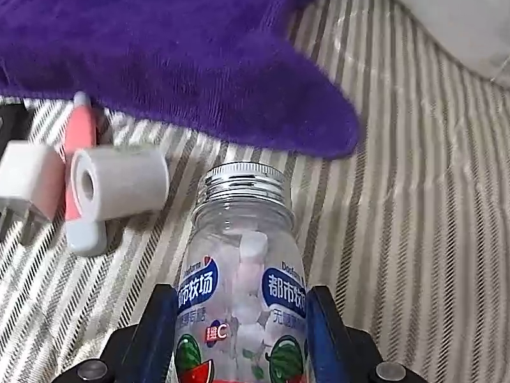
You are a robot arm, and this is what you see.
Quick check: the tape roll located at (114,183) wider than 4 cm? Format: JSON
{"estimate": false}
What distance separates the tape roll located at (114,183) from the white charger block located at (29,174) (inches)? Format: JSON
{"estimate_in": 1.7}
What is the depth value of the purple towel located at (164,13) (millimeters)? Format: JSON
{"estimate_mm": 232}
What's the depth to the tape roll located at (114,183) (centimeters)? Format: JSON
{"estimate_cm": 14.0}
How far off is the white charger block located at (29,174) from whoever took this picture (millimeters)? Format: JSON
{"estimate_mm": 148}
